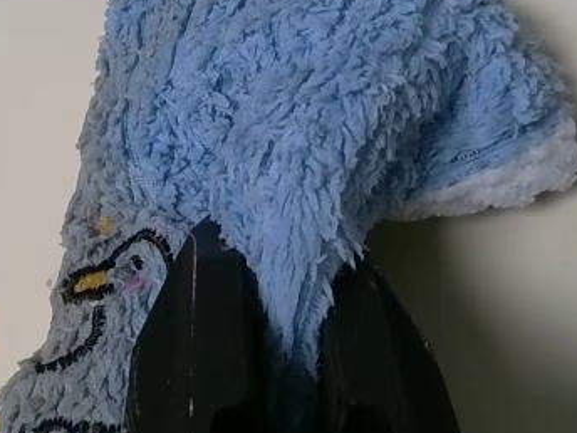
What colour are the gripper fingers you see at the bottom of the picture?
They are black.

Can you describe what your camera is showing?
Your dark gripper is holding a fluffy blue cloth with an embroidered cartoon design, in front of a pale, plain background.

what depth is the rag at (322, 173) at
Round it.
10 centimetres

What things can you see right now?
A fluffy cloth and dark gripper fingers

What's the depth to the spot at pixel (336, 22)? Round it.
11 centimetres

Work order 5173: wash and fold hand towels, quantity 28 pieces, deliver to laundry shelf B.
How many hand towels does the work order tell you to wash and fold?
28 pieces

